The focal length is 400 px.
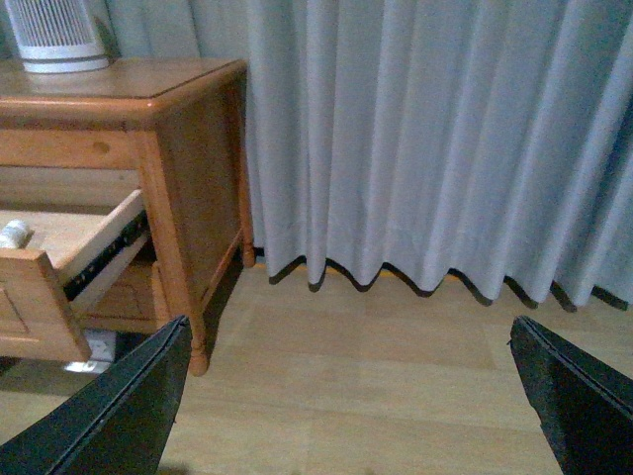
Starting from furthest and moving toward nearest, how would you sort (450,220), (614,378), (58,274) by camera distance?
(450,220), (58,274), (614,378)

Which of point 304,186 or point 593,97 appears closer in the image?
point 593,97

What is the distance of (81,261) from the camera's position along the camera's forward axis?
429 millimetres

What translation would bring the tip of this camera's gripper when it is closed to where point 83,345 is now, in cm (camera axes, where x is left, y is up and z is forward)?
(24.8, -8.4, 30.2)

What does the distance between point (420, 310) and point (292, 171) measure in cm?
43.2

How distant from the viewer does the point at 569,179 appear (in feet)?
2.369

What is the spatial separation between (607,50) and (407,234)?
1.571 ft

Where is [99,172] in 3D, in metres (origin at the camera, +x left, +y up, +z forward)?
(0.314, 0.101, 0.566)

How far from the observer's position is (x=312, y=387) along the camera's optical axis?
0.726 metres

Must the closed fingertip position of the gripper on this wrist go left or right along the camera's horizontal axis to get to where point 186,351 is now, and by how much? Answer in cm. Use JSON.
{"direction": "left", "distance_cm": 4.0}

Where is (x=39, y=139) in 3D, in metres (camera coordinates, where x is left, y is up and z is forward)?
(0.347, 0.129, 0.487)

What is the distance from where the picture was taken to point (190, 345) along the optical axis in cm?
10.2

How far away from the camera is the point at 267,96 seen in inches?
28.79

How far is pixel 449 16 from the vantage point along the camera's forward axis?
65.1cm

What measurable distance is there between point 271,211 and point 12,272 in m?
0.551

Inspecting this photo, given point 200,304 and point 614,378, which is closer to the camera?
point 614,378

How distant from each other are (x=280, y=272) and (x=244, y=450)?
478mm

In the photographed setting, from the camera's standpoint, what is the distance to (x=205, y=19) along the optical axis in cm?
74.2

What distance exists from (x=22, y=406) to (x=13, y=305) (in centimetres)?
45.4

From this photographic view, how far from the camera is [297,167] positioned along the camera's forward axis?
0.866 meters

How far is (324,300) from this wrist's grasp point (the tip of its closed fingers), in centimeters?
84.5

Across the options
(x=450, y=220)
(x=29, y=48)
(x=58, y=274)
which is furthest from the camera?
(x=450, y=220)

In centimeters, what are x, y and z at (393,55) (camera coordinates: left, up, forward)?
(-13.1, 32.0, 67.2)

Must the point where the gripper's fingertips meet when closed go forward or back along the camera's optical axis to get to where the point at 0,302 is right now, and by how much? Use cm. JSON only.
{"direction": "forward", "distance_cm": 26.9}

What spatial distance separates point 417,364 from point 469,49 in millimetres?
578

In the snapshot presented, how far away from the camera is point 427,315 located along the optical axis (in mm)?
899

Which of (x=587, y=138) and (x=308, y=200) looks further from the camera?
(x=308, y=200)
